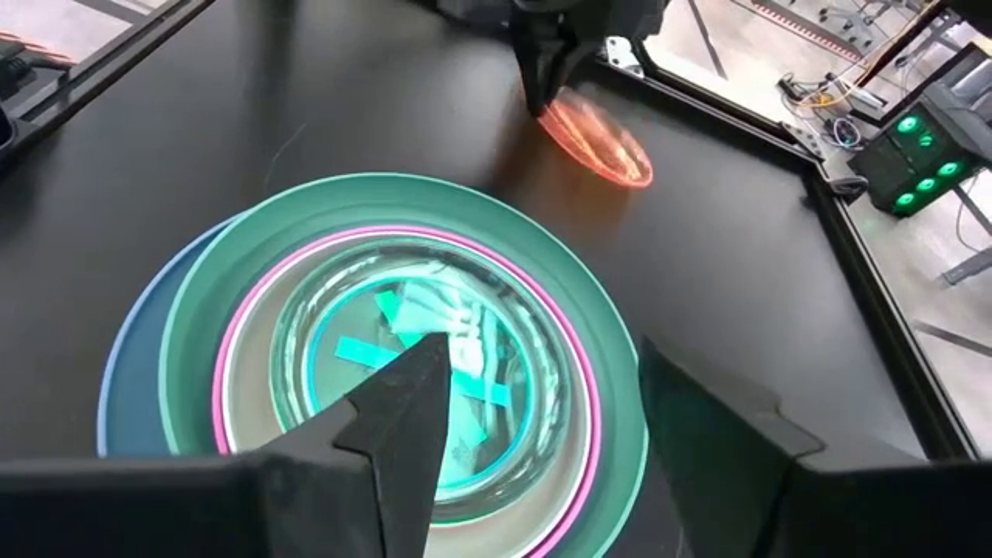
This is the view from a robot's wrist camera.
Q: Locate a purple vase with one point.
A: I can't tell, because I don't see any purple vase.
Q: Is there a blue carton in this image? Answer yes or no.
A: No.
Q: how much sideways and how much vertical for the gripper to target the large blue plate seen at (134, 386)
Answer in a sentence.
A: It needs 0.176 meters to the left and 0.069 meters down.
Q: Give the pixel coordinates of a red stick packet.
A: I don't see a red stick packet.
